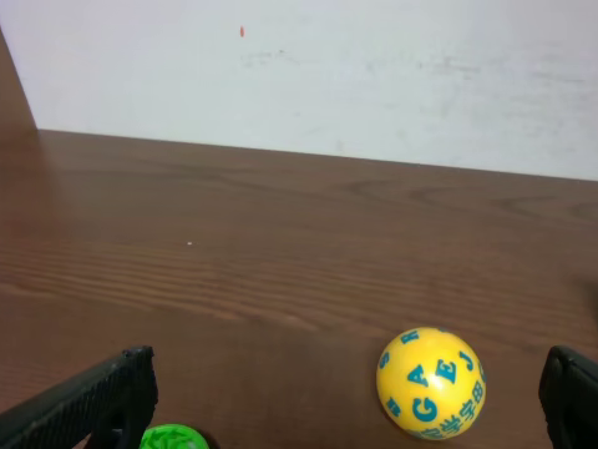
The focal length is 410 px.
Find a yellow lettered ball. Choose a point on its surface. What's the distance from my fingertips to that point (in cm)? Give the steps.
Where the fingertips would meet: at (339, 368), depth ≈ 9.5 cm
Yellow lettered ball: at (430, 373), depth ≈ 22.3 cm
Ahead = object depth - fingertip depth = 22.3 - 9.5 = 12.8 cm
Right of the fingertips ≈ 4.9 cm
Down from the fingertips ≈ 4.8 cm
Total distance = sqrt(ahead^2 + right^2 + down^2) = sqrt(12.8^2 + 4.9^2 + 4.8^2) = 14.5 cm
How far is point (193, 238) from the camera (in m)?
0.413
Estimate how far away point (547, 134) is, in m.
0.559
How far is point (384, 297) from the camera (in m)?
0.360
